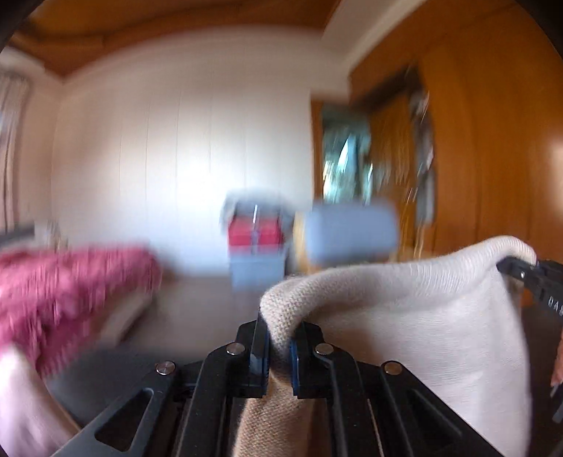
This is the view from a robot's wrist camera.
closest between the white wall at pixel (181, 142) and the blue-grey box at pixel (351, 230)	blue-grey box
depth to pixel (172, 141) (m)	2.2
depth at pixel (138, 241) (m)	2.3
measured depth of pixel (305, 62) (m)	2.3
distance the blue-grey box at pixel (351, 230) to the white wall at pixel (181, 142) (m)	2.2
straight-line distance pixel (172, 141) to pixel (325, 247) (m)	2.3
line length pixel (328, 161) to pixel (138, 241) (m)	2.5
